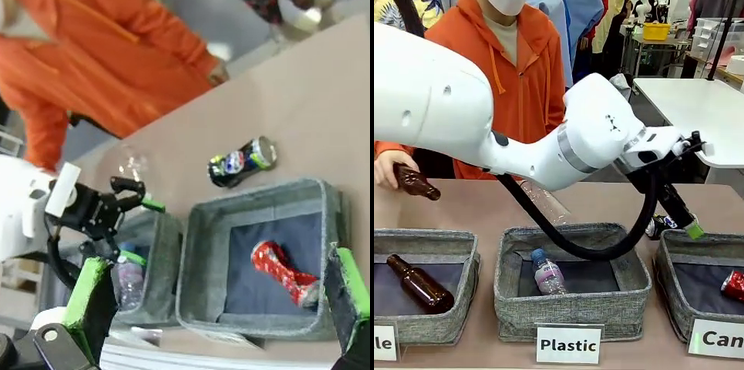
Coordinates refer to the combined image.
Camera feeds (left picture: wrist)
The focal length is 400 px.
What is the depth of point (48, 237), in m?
0.607
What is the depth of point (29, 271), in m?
2.534
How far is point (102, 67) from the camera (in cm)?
103.9
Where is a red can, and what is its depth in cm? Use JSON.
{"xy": [284, 271], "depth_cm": 58.5}
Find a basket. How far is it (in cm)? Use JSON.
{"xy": [201, 263], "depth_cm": 72.8}
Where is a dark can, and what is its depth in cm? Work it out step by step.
Position in the image: (242, 160)
Endpoints: (210, 177), (275, 148)
Size in the image = √((275 - 210)² + (177 - 148)²) = 71 px
Actual size ≈ 13.6 cm
Distance = focal length × actual size / size in the image = 400 × 13.6 / 71 = 76.6 cm
